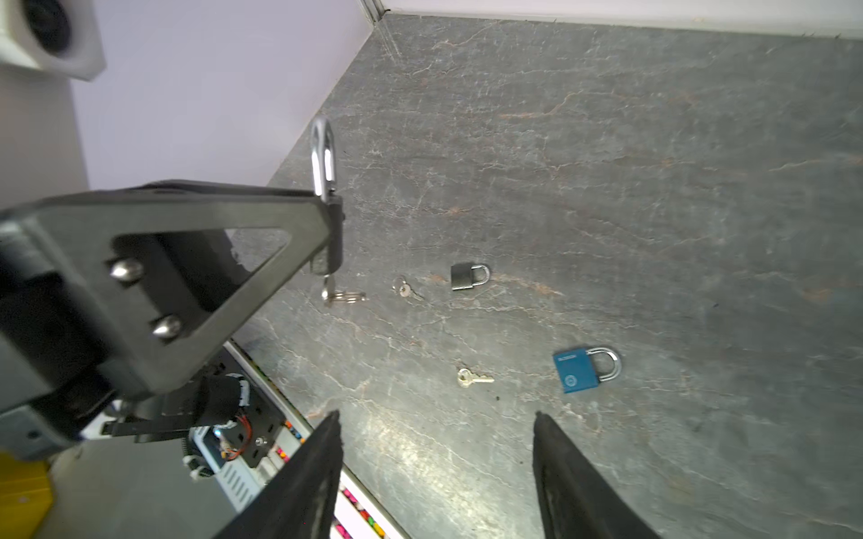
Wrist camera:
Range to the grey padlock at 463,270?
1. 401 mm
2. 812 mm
1.

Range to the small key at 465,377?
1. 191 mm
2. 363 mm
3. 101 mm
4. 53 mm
2.

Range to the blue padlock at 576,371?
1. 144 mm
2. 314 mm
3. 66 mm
2.

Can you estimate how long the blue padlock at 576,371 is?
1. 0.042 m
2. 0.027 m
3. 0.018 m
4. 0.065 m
4.

